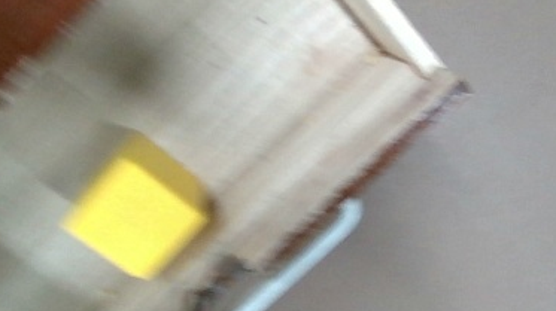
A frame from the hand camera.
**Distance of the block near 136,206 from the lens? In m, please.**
0.293m

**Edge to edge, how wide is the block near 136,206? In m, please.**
0.060m

